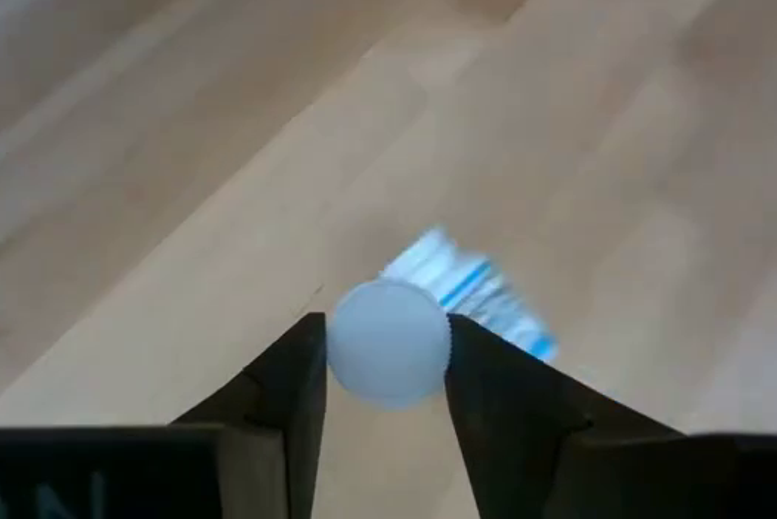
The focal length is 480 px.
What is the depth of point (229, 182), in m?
0.24
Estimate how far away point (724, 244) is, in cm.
30.0
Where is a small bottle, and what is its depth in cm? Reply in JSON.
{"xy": [463, 280], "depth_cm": 21.8}
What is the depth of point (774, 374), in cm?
29.2
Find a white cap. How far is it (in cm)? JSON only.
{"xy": [387, 321], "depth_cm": 9.9}
